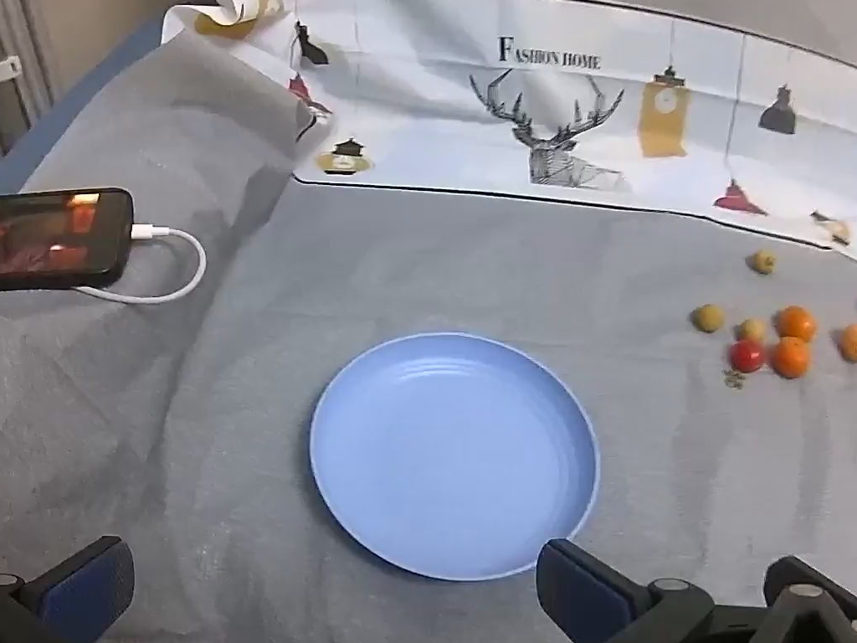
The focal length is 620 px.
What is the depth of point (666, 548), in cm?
37.6
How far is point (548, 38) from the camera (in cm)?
59.4
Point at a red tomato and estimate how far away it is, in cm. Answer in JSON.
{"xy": [744, 357], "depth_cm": 46.8}
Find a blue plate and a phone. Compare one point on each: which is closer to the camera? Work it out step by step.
Blue plate: pixel (451, 451), depth ≈ 42.7 cm
Phone: pixel (28, 239), depth ≈ 32.3 cm
Depths: 32.3 < 42.7
Closer to the camera: phone
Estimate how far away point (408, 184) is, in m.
0.635
